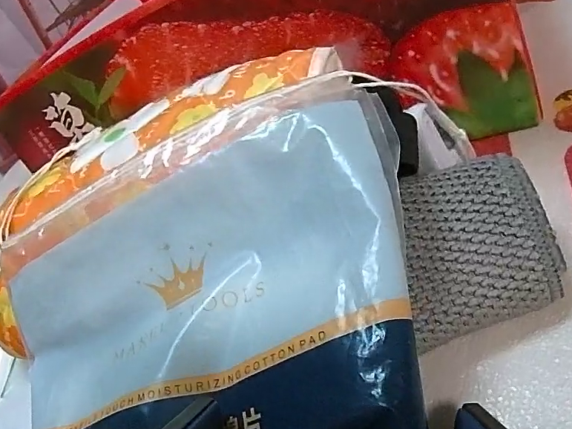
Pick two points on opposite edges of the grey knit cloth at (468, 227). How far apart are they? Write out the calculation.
True size ≈ 5.6 cm
Edge pixels: (452, 167), (495, 323)
Apparent size = √((495 − 452)² + (323 − 167)²) = 162 px
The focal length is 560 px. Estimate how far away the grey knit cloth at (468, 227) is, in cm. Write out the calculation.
Depth = focal length × true size ÷ apparent size = 560 × 5.6 ÷ 162 = 19.4 cm
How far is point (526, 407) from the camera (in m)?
0.170
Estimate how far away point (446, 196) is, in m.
0.187
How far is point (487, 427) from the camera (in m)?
0.112
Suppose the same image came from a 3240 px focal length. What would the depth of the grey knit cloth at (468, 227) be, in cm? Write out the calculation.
Depth = focal length × true size ÷ apparent size = 3240 × 5.6 ÷ 162 = 112.0 cm
